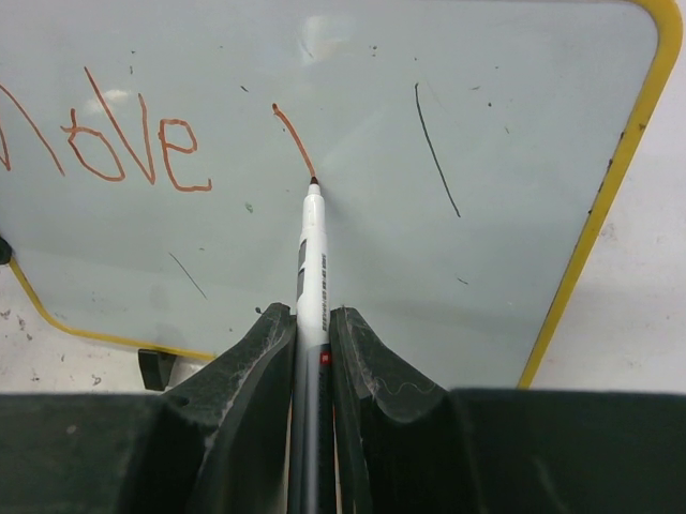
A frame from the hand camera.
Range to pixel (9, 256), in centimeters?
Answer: about 25.5 cm
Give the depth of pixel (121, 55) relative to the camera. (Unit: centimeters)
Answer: about 16.8 cm
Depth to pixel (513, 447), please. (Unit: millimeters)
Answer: about 31 mm
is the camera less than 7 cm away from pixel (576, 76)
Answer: no
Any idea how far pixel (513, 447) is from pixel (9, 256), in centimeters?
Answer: about 30.2 cm
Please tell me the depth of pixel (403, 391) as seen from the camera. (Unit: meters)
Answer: about 0.078 m
